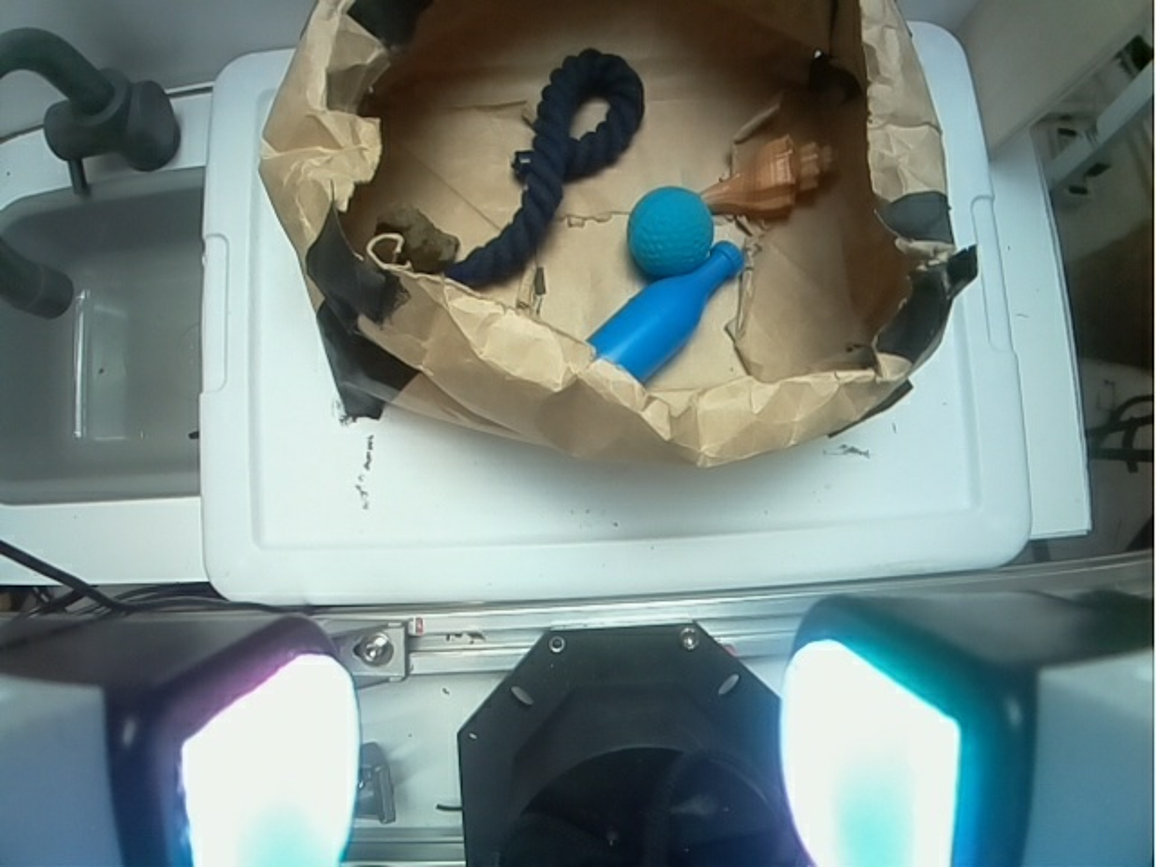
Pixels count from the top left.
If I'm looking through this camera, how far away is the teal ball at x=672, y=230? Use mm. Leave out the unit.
275
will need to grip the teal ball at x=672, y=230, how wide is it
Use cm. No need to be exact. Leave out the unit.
4
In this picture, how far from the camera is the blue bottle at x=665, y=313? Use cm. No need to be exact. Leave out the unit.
28
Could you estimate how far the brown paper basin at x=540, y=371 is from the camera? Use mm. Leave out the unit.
185
